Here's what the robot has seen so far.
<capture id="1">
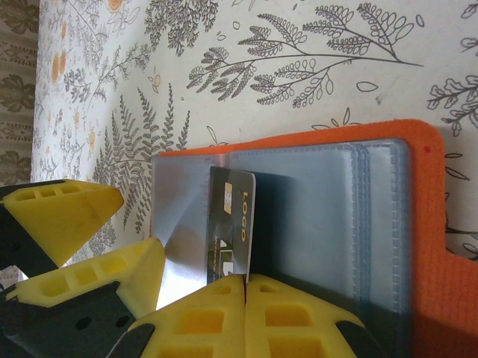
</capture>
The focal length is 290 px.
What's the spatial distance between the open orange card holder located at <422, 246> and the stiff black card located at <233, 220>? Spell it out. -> six centimetres
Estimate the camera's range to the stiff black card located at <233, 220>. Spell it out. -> ten centimetres
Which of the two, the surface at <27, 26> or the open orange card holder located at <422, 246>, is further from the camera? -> the surface at <27, 26>
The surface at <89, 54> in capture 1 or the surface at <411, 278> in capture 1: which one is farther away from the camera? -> the surface at <89, 54> in capture 1
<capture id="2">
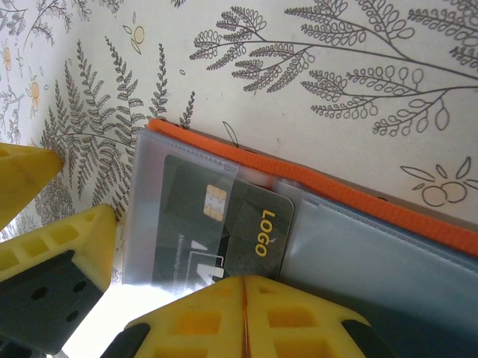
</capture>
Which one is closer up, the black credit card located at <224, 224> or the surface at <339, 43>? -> the surface at <339, 43>
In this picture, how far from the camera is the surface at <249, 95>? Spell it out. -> ten centimetres
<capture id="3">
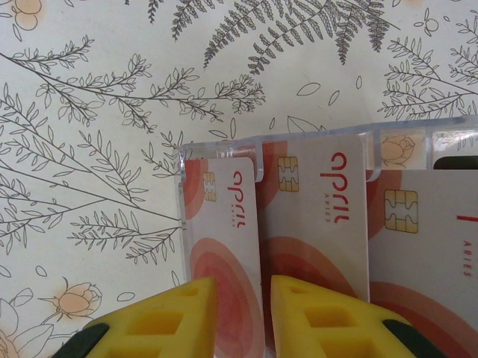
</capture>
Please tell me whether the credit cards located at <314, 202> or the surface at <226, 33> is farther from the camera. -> the surface at <226, 33>
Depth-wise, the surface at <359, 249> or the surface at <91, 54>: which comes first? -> the surface at <359, 249>
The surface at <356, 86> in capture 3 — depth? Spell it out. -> fifteen centimetres
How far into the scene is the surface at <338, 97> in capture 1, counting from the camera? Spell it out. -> nine centimetres
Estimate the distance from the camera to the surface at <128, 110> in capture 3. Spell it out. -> thirteen centimetres
